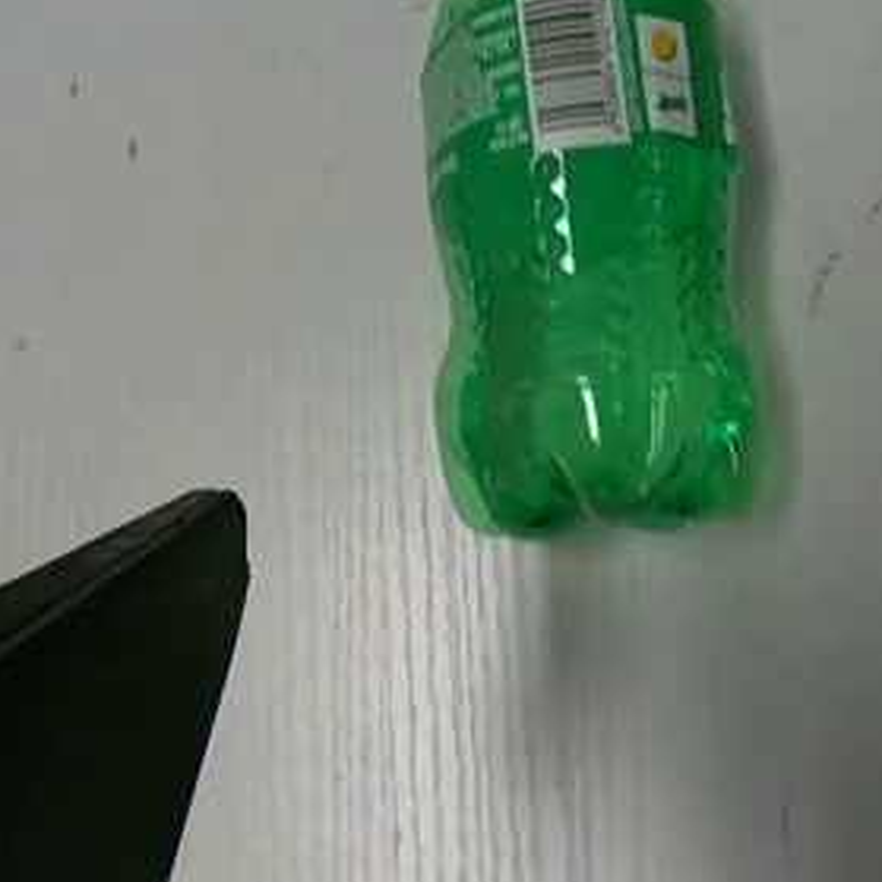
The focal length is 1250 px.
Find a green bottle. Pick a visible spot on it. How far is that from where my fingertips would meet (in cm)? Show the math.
Where the fingertips would meet: pixel (582, 528), depth ≈ 14.9 cm
Green bottle: pixel (599, 384), depth ≈ 21.4 cm
Ahead = object depth − fingertip depth = 21.4 − 14.9 = 6.5 cm
Right of the fingertips ≈ 0.0 cm
Down from the fingertips ≈ -1.7 cm
Distance = √(ahead² + right² + down²) = √(6.5² + 0.0² + (-1.7)²) = 6.7 cm
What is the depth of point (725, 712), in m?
0.258
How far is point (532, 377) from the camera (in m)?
0.216
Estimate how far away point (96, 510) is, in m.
0.274
